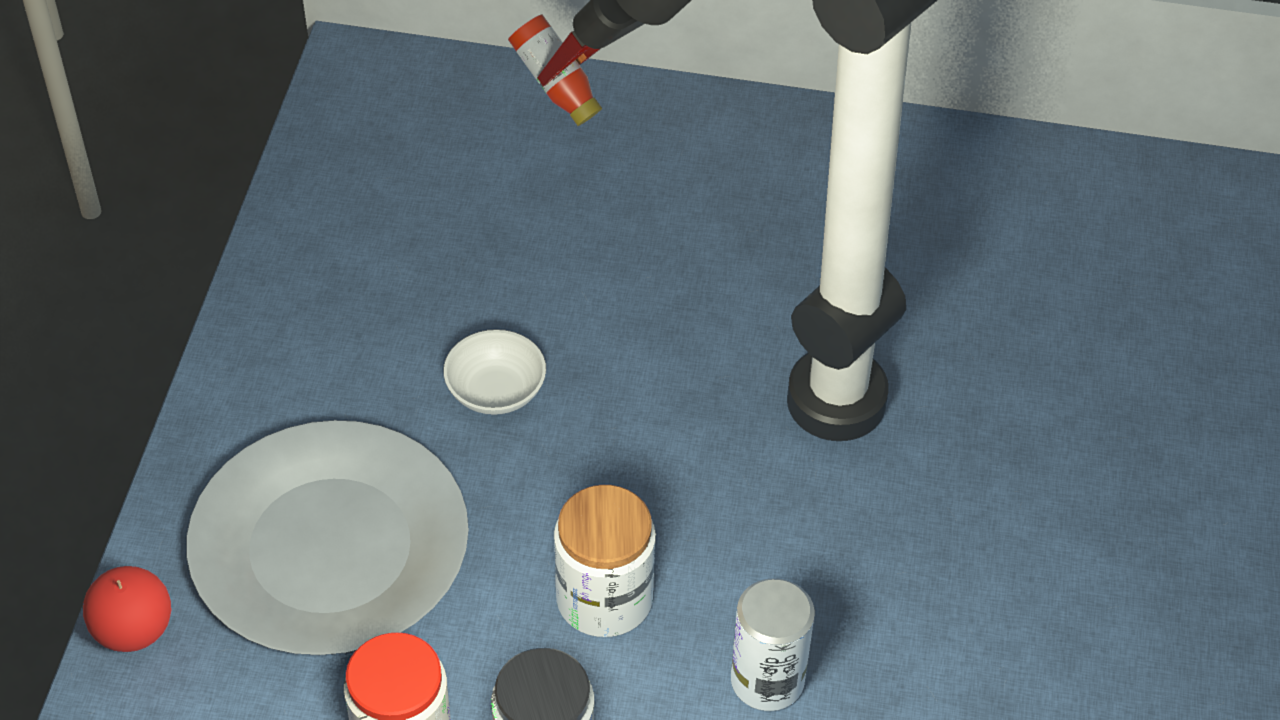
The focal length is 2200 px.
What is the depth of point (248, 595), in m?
2.008
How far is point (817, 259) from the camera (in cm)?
228.1
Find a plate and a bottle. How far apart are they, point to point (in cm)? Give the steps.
Plate: pixel (327, 537), depth ≈ 205.4 cm
Bottle: pixel (564, 85), depth ≈ 213.2 cm
Offset across the image ≈ 48.3 cm
Depth offset = 213.2 - 205.4 = 7.8 cm
Total distance = √(offset across the image² + depth offset²) = √(48.3² + 7.8²) = 48.9 cm
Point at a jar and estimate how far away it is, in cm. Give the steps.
Position in the image: (396, 680)
Edge pixels: (345, 676), (445, 676)
Size in pixels = 445 - 345 = 100 px
Real size ≈ 8.4 cm
Depth = focal length × real size / size in pixels = 2200 × 8.4 / 100 = 184.8 cm
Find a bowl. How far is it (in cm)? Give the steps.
Position in the image: (494, 371)
Edge pixels: (444, 372), (544, 372)
Size in pixels = 544 - 444 = 100 px
Real size ≈ 9.8 cm
Depth = focal length × real size / size in pixels = 2200 × 9.8 / 100 = 215.6 cm
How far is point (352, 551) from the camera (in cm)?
204.5
